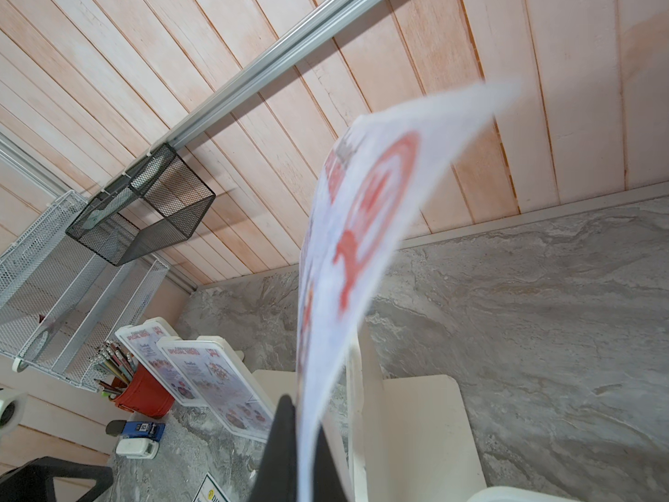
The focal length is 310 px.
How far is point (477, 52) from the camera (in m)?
0.362
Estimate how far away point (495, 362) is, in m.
0.377
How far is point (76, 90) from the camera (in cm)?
59.2
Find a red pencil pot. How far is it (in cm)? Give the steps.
Position in the image: (146, 399)
Edges: (128, 385), (165, 413)
Apparent size = sqrt((165 - 128)^2 + (413 - 385)^2) = 46 px
Physical size ≈ 10.9 cm
Distance from the camera = focal length * physical size / apparent size = 310 * 10.9 / 46 = 73.5 cm
